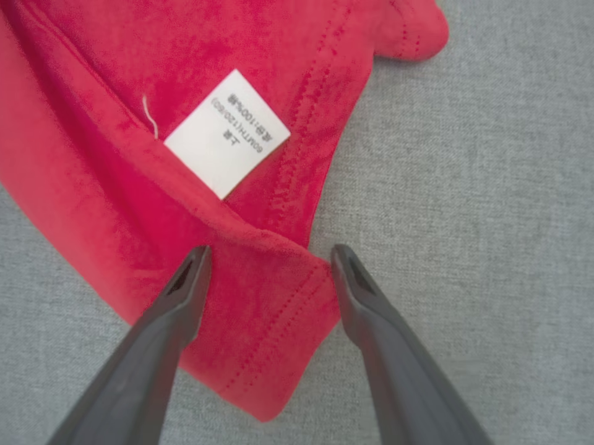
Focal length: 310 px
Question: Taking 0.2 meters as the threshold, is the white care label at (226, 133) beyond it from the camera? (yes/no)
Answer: No.

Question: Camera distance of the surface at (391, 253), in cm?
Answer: 11 centimeters.

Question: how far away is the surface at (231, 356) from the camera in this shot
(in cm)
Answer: 10 centimeters.

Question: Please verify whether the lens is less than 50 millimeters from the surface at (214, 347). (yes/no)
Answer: No.

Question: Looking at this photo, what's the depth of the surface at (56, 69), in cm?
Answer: 10 centimeters.

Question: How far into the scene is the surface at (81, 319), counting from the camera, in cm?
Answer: 11 centimeters.

